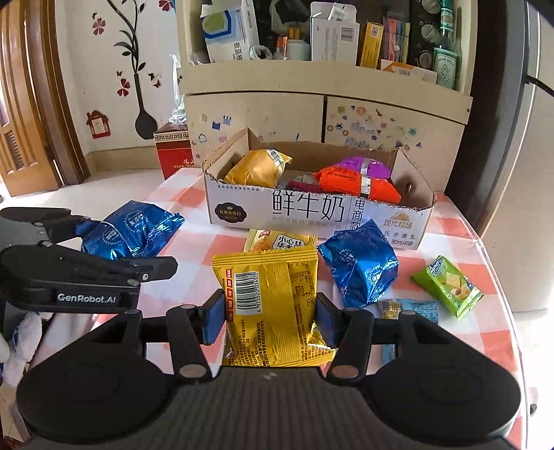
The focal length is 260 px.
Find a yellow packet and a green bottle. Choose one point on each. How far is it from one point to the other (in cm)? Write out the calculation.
Yellow packet: at (260, 239), depth ≈ 30.3 cm
Green bottle: at (445, 55), depth ≈ 29.1 cm
Difference in the image plane ≈ 46.0 cm
Depth difference = 30.3 - 29.1 = 1.2 cm
Distance = sqrt(difference in the image plane^2 + depth difference^2) = sqrt(46.0^2 + 1.2^2) = 46.0 cm
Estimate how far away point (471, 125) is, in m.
0.393
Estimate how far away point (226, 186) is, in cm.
30.0
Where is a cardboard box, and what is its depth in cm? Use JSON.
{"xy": [233, 205], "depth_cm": 31.5}
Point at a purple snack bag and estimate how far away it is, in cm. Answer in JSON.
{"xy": [366, 166], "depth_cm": 33.6}
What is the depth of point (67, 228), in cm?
16.3
